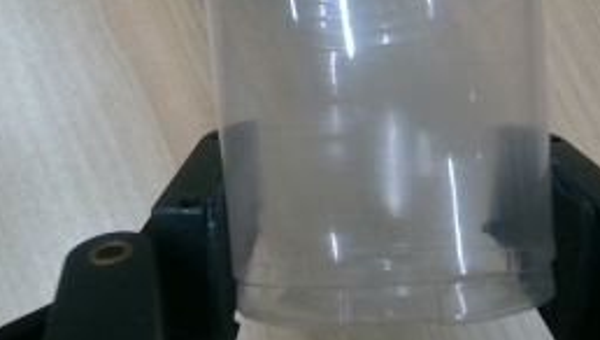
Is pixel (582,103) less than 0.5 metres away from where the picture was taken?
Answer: yes
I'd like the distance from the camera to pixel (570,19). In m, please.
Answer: 0.209
